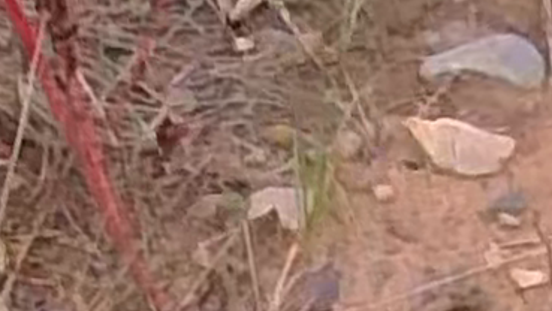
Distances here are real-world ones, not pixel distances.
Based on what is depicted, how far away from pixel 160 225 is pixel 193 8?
0.864ft

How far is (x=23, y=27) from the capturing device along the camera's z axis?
0.675 meters

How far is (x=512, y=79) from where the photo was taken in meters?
0.910

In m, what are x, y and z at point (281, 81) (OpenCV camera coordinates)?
(0.005, -0.058, 0.934)

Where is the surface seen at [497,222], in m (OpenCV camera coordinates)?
(0.150, 0.045, 0.794)

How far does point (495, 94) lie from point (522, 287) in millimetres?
194

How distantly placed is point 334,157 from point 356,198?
0.139 ft

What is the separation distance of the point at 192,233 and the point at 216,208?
0.103ft

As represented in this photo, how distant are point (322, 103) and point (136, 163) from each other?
14.8cm

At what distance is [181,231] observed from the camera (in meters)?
0.798

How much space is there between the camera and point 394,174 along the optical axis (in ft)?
2.771

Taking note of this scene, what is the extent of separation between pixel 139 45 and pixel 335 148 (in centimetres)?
19.0

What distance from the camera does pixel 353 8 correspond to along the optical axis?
98.4 cm

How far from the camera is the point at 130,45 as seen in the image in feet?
3.122

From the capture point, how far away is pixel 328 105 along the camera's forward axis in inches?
35.43

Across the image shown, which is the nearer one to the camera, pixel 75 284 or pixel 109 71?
pixel 75 284

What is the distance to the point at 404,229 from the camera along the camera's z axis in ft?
2.638

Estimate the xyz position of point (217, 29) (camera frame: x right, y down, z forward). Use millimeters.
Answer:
(-47, -103, 970)

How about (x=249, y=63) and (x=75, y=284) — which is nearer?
(x=75, y=284)

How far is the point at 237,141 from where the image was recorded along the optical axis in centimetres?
88.2
